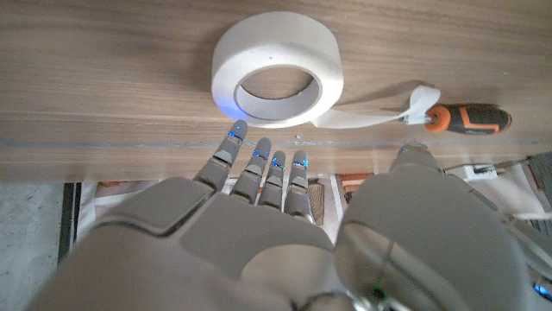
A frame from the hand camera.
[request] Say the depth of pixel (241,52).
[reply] About 4.7 inches.
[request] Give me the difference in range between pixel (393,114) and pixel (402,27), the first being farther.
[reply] About 3.2 inches.
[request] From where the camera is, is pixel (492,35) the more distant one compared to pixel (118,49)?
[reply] Nope.
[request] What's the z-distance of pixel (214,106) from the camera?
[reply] About 9.0 inches.
